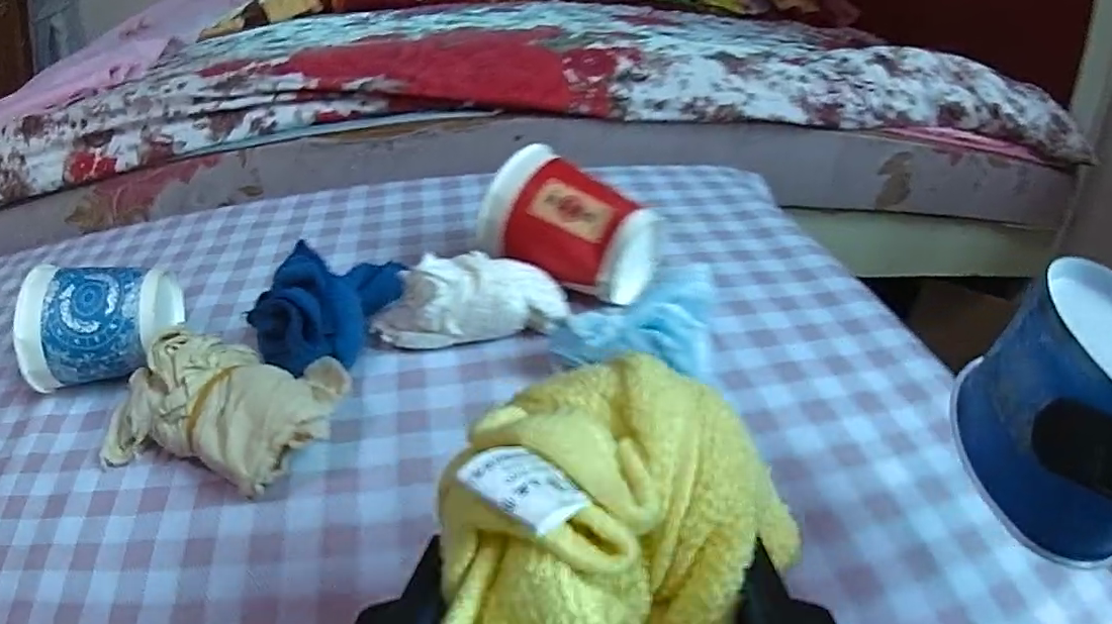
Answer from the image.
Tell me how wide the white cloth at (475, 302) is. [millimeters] about 42 millimeters
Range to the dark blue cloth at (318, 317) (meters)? about 0.240 meters
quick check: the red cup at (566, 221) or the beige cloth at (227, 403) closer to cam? the beige cloth
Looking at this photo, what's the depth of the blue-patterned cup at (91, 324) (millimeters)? about 226 millimeters
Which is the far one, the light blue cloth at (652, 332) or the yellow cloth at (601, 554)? the light blue cloth
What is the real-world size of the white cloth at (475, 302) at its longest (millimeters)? about 84 millimeters
